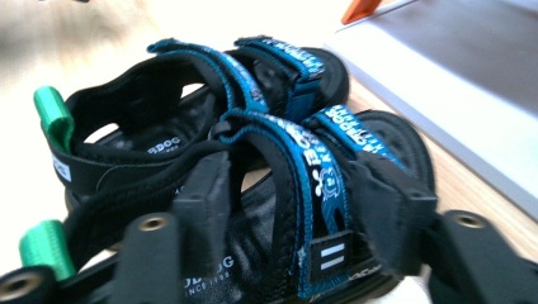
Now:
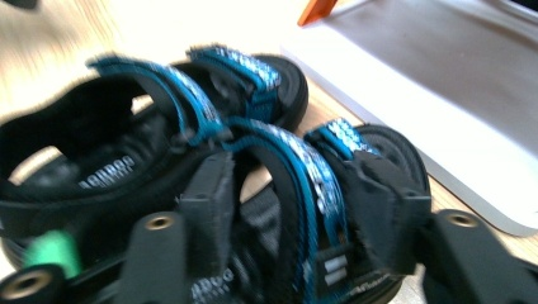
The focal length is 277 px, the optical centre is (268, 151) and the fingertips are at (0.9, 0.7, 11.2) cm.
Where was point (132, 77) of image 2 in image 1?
[186, 57]
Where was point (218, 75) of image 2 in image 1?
[264, 63]
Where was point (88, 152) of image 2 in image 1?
[141, 131]
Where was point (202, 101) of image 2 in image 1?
[250, 85]
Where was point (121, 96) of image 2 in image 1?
[173, 78]
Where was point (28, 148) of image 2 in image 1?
[97, 122]
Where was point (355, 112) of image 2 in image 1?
[397, 107]
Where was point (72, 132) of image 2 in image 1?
[130, 111]
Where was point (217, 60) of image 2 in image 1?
[264, 49]
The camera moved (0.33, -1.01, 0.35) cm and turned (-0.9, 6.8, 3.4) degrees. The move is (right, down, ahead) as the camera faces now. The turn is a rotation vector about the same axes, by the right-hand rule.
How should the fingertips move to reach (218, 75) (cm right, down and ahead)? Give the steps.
Same point in image 1: (264, 63)
Lens distortion: small
Without the rotation = (264, 63) rotated by (0.9, -6.8, -3.4) degrees = (225, 59)
Shift in y = 59 − 75 = -16 px
Pixels from centre = 59 − 151 = -92 px
Depth = (focal length × move down − pixels from centre × move ahead) / shift = (277 × (-1.01) − (-92) × 0.35) / (-16) = (-279.77 − (-32.2)) / (-16) = -247.57 / (-16) = 15.5 cm
Right of the camera = (x − centre x) × depth / focal length = (218 − 268) × 15.5 / 277 = -2.8 cm
Down from the camera = (y − centre y) × depth / focal length = (75 − 151) × 15.5 / 277 = -4.3 cm
From the fingertips = (right, down, depth) − fingertips = (-2.8, -4.3, 15.5) − (0.9, 0.7, 11.2) = (-3.7, -5.0, 4.3) cm
Between the fingers? no
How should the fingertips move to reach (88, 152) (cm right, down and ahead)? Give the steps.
Same point in image 1: (141, 131)
Lens distortion: small
Without the rotation = (141, 131) rotated by (0.9, -6.8, -3.4) degrees = (97, 134)
Shift in y = 134 − 152 = -18 px
Pixels from centre = 134 − 151 = -17 px
Depth = (focal length × move down − pixels from centre × move ahead) / shift = (277 × (-1.01) − (-17) × 0.35) / (-18) = (-279.77 − (-5.95)) / (-18) = -273.82 / (-18) = 15.2 cm
Right of the camera = (x − centre x) × depth / focal length = (88 − 268) × 15.2 / 277 = -9.9 cm
Down from the camera = (y − centre y) × depth / focal length = (152 − 151) × 15.2 / 277 = 0.1 cm
From the fingertips = (right, down, depth) − fingertips = (-9.9, 0.1, 15.2) − (0.9, 0.7, 11.2) = (-10.8, -0.6, 4.0) cm
Between the fingers? no
